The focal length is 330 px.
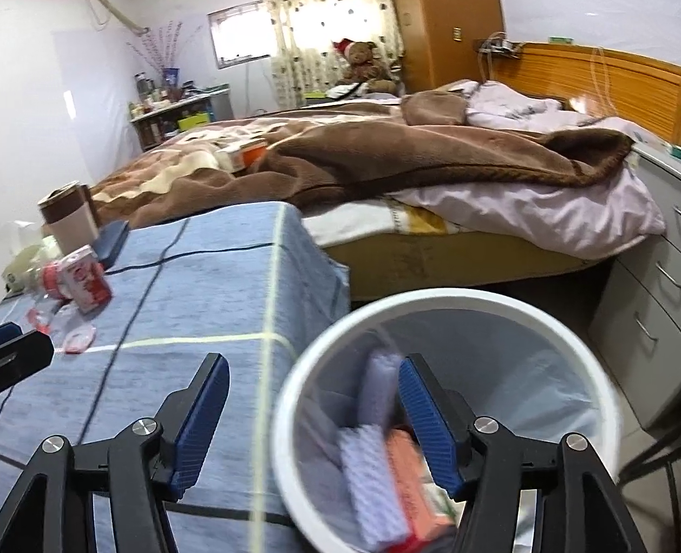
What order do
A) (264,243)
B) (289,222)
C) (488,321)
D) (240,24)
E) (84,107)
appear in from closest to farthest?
(488,321)
(264,243)
(289,222)
(84,107)
(240,24)

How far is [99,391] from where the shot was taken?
0.230 m

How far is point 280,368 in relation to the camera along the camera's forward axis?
252mm

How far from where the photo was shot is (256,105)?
2.429 metres

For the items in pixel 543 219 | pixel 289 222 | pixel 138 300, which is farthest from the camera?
pixel 543 219

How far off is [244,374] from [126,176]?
1074mm

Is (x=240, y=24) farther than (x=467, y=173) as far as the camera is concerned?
Yes

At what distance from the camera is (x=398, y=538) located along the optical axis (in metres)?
0.177

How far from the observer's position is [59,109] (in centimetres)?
123.7

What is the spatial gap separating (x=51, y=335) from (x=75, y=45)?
2265 mm

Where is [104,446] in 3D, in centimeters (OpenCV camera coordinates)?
(-5.6, 4.2, 5.8)

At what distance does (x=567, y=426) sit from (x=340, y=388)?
193 mm

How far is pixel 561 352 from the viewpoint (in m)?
0.218

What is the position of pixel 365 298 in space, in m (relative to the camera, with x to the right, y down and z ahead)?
(0.054, 0.047, 0.712)

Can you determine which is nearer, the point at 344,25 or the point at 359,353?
the point at 359,353

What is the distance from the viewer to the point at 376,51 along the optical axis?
7.016ft

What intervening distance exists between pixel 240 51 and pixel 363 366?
2.811m

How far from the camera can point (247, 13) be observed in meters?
1.977

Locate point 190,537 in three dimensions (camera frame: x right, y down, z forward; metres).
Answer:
(-0.083, 0.155, 0.136)

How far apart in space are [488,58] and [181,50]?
2317mm

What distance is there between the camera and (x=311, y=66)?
224.5cm

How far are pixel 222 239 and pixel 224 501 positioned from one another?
1.116 feet
